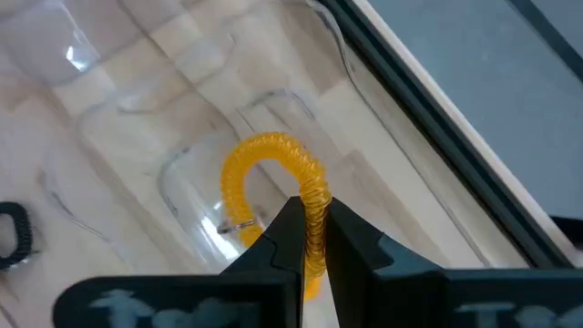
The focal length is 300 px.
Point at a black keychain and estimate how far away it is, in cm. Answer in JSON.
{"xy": [23, 251], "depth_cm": 23.1}
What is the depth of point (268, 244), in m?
0.070
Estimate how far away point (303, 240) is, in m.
0.076
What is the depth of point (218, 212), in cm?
24.9
